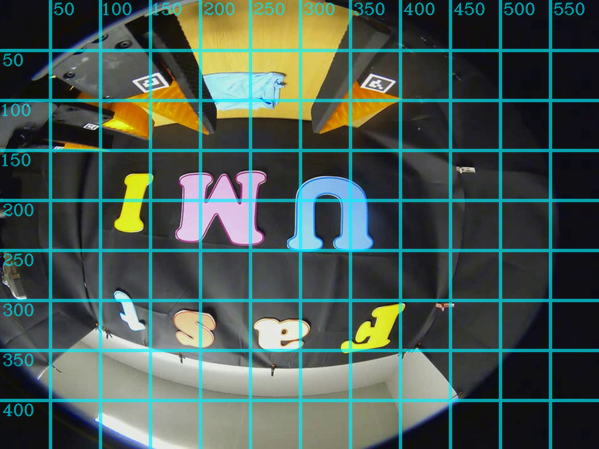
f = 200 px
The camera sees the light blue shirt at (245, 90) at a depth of 49 cm.
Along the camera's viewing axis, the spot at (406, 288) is 73 cm out.
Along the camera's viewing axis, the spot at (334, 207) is 68 cm out.
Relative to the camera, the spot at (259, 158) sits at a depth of 66 cm.
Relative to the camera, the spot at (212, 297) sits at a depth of 64 cm.
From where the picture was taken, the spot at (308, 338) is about 71 cm away.
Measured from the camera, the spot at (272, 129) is 70 cm away.
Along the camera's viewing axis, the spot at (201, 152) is 63 cm out.
